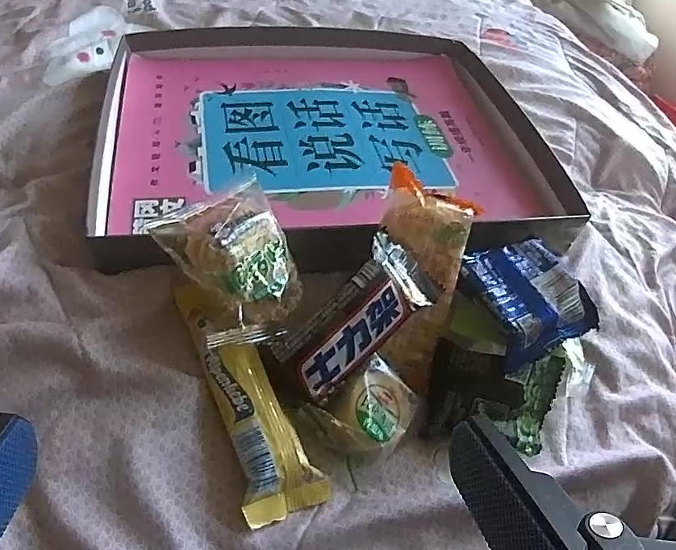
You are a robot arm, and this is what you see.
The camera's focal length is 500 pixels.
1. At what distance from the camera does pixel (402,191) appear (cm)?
23.8 centimetres.
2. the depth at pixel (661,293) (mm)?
321 millimetres.
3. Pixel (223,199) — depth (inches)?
8.5 inches.
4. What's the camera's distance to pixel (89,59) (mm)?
348 millimetres.
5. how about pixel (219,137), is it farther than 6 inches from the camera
Yep.
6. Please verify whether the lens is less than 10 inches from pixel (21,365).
Yep.
